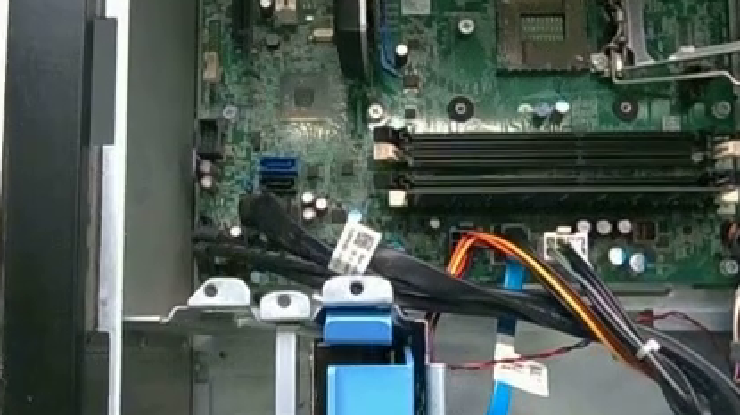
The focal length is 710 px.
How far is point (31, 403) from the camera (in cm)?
15.8
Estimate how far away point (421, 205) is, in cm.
30.6
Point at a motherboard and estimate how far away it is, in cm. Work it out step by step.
Location: (414, 18)
Endpoints: (202, 69), (712, 69)
Size in the image = 712 − 202 = 510 px
True size ≈ 22.7 cm
Distance = focal length × true size ÷ size in the image = 710 × 22.7 ÷ 510 = 31.6 cm
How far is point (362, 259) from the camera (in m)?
0.25
